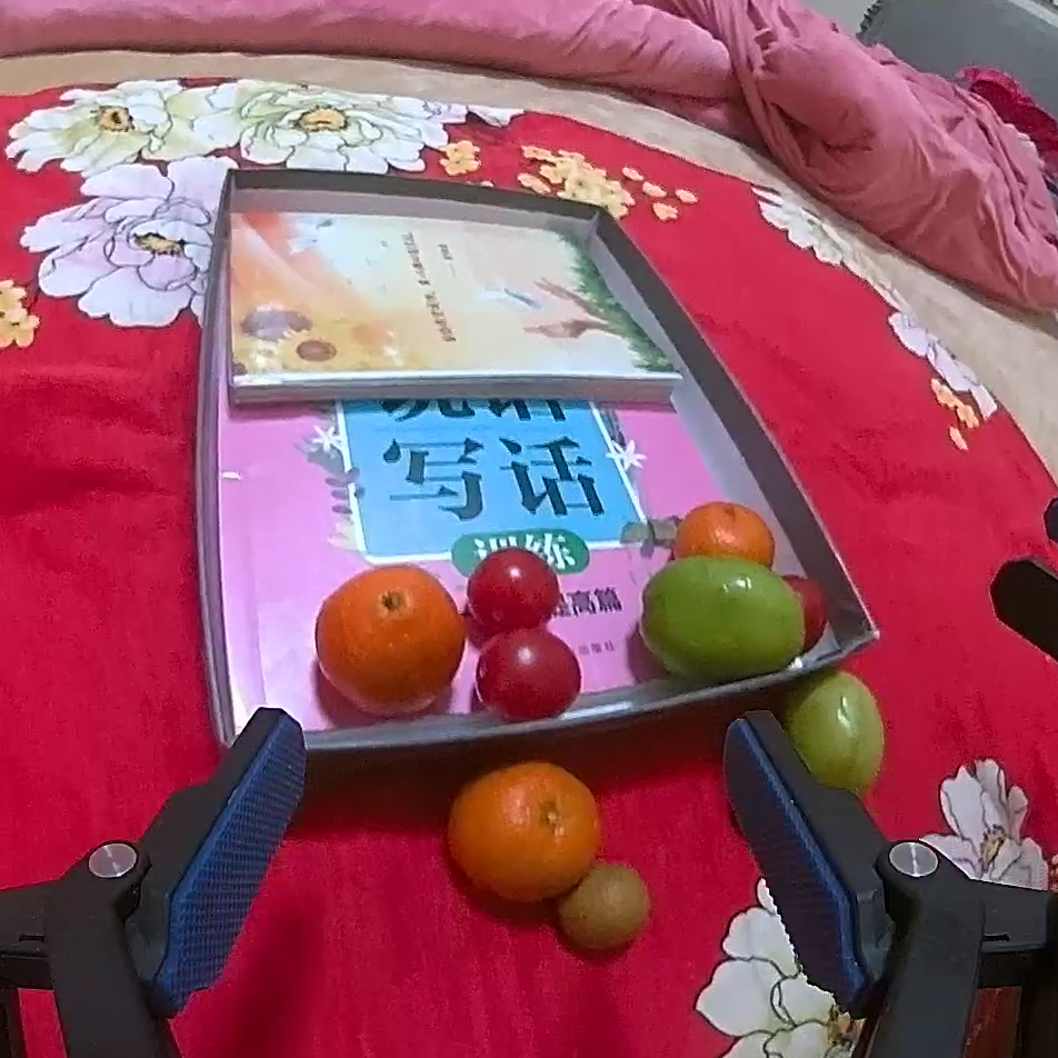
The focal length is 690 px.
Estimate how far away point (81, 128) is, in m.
0.310
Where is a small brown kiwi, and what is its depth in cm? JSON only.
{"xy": [604, 905], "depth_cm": 16.9}
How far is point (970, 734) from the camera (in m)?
0.252
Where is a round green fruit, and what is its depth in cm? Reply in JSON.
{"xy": [832, 727], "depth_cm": 20.8}
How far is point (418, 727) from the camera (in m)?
0.191
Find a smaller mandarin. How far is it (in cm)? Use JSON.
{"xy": [720, 535], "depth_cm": 23.8}
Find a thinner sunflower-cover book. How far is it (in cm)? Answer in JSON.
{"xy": [422, 299], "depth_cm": 30.0}
